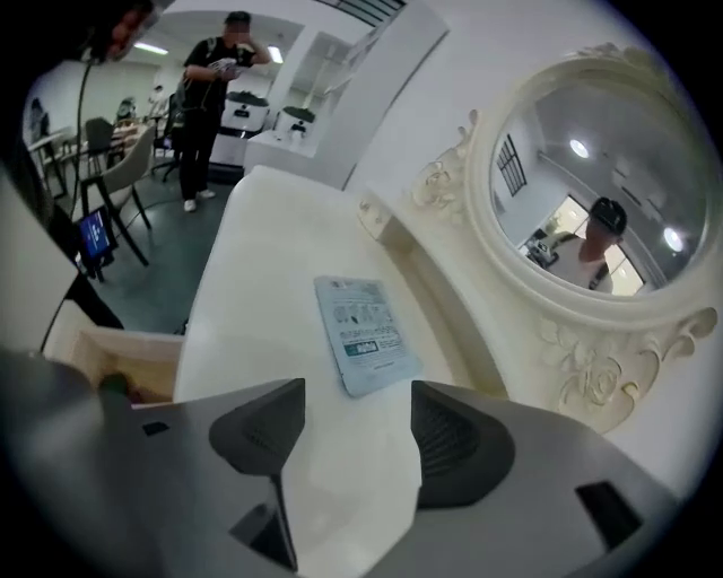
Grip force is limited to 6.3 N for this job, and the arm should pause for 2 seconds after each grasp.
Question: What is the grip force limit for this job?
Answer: 6.3 N

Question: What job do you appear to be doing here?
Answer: It looks like I'm about to pick up the flat packet from the white surface.

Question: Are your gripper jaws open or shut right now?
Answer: My gripper jaws are open, with a clear gap between them.

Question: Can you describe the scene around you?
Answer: I'm looking down at a white dressing table with a pale blue packet on it and an ornate round mirror to the right, which reflects someone in a dark cap. An open drawer is at the lower left. Behind it is a room with a dark green floor, chairs, and a person in dark clothes standing with a hand raised to their face.

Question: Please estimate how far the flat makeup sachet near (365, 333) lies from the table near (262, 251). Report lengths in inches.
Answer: Around 6.6 inches, point to point.

